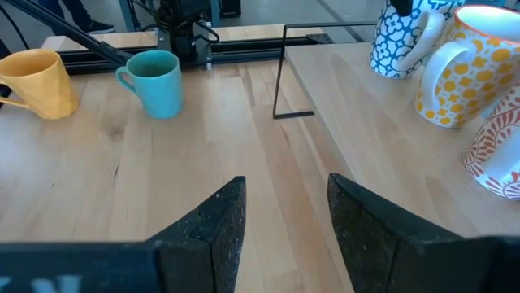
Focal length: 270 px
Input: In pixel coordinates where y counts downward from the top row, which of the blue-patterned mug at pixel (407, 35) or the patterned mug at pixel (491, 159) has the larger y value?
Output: the patterned mug
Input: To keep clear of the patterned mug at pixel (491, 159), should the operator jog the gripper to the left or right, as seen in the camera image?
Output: left
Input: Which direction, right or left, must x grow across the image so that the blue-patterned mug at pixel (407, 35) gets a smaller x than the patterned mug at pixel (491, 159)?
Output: right
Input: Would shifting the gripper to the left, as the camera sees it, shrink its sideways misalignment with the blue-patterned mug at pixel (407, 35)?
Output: no
